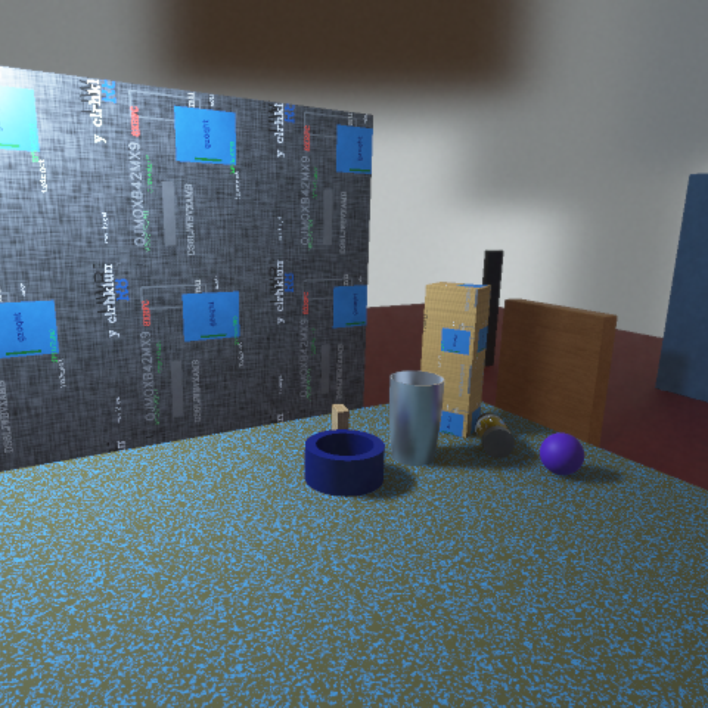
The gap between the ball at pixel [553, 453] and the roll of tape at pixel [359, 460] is 21.7 cm.
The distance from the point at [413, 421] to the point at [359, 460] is 11.6 cm.
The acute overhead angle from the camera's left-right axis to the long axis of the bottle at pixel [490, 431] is 88 degrees.
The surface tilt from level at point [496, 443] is 90 degrees.
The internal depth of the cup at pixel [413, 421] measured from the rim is 11.7 cm.
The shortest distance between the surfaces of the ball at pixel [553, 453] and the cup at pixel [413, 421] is 13.8 cm.
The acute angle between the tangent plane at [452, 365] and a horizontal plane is 90 degrees.
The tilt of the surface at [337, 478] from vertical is 0 degrees.
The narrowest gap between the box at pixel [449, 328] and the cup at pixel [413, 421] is 7.7 cm.
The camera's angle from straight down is 76 degrees.
